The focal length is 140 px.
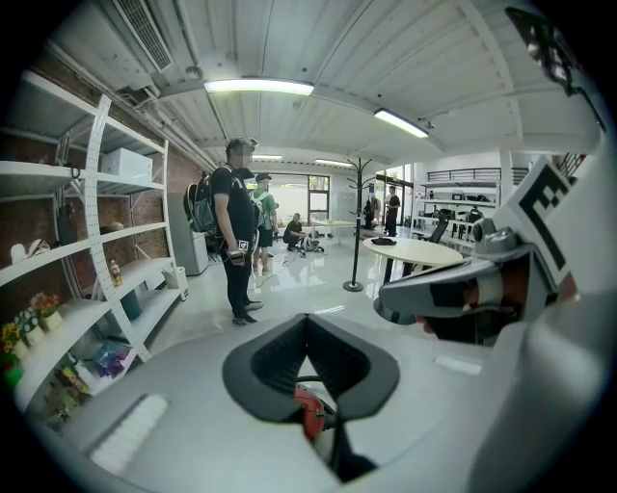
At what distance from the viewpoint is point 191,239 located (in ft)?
6.705

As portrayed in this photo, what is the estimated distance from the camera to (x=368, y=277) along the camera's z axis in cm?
222.6

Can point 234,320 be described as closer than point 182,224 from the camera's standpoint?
Yes

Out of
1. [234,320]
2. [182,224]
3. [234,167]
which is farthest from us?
[182,224]

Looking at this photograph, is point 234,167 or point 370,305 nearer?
point 234,167

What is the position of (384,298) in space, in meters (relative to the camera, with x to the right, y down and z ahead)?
(0.072, 0.049, 0.127)

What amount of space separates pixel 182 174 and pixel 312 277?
11.590 ft

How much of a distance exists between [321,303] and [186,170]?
3.984 metres

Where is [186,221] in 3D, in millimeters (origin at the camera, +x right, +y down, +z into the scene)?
(-2003, -426, 1954)

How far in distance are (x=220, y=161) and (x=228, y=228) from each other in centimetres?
484.3

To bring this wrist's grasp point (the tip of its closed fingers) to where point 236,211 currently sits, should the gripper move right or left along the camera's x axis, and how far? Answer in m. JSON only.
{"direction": "left", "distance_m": 0.550}

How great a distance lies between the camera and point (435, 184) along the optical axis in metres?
2.590

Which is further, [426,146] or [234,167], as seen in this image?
[426,146]

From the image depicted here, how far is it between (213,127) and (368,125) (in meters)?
3.155

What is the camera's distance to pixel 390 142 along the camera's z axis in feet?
9.316

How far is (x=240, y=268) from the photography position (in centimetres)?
112.5

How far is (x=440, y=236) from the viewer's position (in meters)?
2.136

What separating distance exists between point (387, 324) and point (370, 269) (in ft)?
4.690

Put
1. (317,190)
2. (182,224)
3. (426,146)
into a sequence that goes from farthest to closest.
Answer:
(317,190)
(426,146)
(182,224)

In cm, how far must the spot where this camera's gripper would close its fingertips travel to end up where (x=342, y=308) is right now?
157.6

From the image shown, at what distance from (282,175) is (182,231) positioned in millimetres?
3900

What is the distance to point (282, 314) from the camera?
1418 millimetres

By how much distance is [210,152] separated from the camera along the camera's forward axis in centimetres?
323.1

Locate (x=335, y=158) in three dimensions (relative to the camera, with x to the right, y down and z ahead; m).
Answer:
(0.826, -2.782, 4.061)

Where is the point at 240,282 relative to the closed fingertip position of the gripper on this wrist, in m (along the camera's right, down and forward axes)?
(-0.597, 0.245, 1.055)

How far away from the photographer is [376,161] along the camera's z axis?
3877 millimetres

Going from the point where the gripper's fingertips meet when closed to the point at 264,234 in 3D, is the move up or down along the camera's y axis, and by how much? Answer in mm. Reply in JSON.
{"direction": "up", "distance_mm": 268}
